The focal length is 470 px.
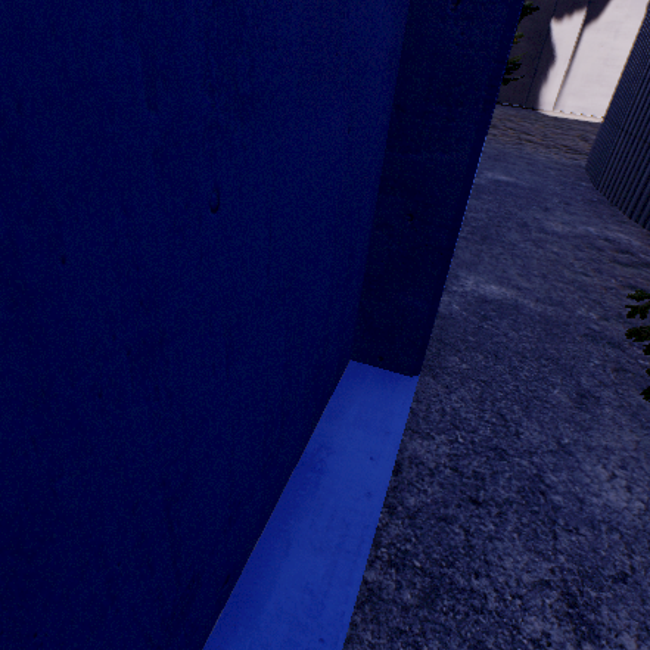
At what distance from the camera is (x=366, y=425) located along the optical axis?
287 cm

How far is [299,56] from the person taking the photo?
1.25 m

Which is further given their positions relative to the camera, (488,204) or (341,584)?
(488,204)

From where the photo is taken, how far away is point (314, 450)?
266cm

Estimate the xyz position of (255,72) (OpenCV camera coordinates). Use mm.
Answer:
(-152, -547, 1049)

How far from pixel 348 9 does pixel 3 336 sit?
4.74 feet

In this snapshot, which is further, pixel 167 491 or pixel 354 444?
pixel 354 444

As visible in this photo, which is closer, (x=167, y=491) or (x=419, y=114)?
(x=167, y=491)

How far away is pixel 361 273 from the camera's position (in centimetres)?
295

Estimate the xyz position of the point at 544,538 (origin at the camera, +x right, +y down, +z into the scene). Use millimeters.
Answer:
(1116, 1091, 2380)

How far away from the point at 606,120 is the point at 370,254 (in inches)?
340

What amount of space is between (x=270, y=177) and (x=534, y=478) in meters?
2.36

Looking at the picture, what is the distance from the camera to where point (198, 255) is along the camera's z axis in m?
1.00

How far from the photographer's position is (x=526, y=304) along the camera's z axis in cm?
454

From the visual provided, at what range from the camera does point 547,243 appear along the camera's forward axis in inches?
235

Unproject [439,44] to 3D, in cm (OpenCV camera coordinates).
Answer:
(55, -134, 234)

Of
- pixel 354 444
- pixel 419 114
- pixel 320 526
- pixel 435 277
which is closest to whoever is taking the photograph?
pixel 320 526

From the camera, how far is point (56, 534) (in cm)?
78

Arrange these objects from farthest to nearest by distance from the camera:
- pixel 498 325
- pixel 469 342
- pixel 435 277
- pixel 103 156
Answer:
pixel 498 325, pixel 469 342, pixel 435 277, pixel 103 156

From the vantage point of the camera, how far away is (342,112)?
1.73m

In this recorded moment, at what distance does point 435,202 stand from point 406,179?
0.70 ft

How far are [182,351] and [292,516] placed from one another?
1536mm

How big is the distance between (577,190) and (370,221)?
23.2 feet
